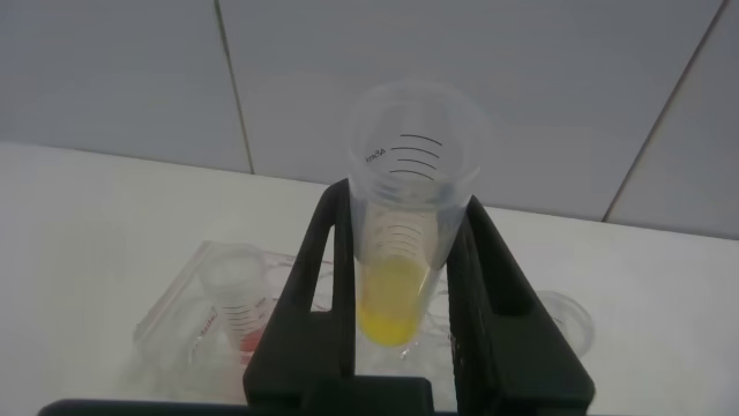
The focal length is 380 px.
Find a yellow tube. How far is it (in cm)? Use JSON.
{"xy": [407, 220], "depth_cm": 9.6}
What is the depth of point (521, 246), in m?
0.364
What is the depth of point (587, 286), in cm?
32.7
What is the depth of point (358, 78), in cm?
35.5
